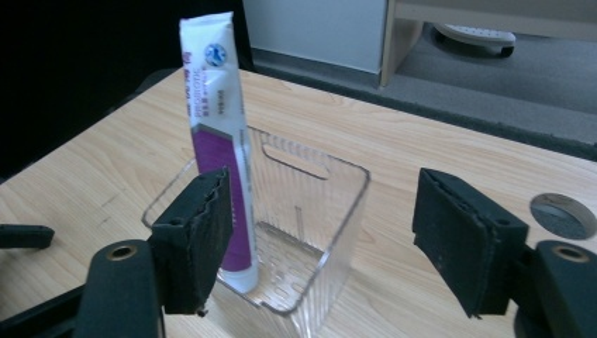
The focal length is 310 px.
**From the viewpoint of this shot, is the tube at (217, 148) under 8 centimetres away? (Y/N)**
N

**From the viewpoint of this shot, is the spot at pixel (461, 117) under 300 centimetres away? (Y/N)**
Y

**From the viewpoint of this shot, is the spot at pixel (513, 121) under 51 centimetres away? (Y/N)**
N

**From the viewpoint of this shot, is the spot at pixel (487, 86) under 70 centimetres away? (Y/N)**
N

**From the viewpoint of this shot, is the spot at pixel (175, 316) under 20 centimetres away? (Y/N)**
N

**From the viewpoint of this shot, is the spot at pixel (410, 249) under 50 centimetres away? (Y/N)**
Y

